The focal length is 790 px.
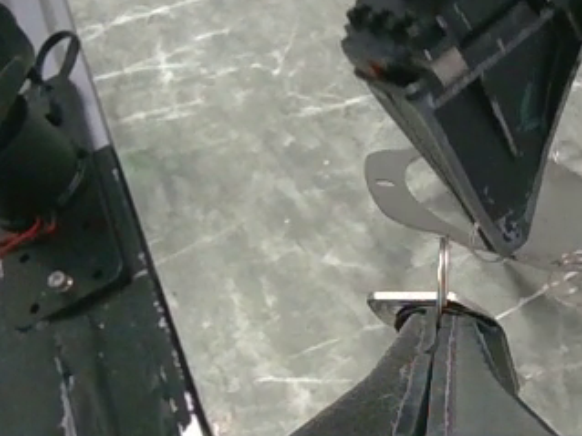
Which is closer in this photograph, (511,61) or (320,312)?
(511,61)

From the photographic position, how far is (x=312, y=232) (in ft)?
1.519

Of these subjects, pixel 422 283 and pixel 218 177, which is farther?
pixel 218 177

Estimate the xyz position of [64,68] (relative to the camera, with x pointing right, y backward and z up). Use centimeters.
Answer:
(-14.4, -57.1, 9.9)

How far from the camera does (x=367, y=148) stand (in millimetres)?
482

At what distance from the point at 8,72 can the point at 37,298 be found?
0.129 meters

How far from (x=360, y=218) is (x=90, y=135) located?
22.0cm

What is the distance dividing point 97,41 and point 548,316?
0.418 m

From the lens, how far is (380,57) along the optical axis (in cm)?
25.1

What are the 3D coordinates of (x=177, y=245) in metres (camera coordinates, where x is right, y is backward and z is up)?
(-0.064, -0.497, -0.016)

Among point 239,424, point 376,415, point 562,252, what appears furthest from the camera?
point 239,424

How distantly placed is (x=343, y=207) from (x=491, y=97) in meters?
0.216

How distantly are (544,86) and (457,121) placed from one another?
38 mm

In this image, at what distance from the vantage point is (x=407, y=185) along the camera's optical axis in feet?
1.486

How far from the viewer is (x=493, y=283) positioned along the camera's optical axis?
39.9cm

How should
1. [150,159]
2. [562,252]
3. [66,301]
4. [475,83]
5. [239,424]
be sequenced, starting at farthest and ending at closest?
1. [150,159]
2. [66,301]
3. [239,424]
4. [562,252]
5. [475,83]

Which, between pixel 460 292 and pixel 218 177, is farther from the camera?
pixel 218 177

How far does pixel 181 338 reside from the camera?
0.458 meters

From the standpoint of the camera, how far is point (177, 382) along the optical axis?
0.440 metres

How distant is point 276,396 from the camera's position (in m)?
0.414

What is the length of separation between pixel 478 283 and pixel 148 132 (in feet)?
0.863

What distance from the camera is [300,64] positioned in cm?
54.5

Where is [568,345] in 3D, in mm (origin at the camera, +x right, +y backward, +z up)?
(133, -364, -62)
